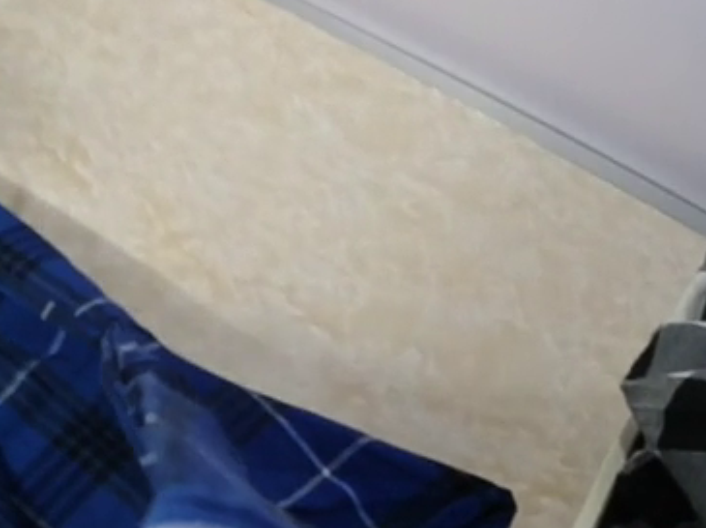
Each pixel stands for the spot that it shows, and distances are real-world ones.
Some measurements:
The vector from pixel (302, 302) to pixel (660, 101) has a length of 27.6cm.
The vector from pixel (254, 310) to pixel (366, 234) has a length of 9.1cm.
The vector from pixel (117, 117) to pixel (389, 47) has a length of 21.1cm.
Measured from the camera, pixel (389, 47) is 73.3cm away.
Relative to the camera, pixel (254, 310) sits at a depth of 59.5cm.
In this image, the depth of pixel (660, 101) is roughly 64.6cm.
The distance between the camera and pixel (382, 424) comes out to 56.3cm.
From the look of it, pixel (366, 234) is 63.4cm from the camera.
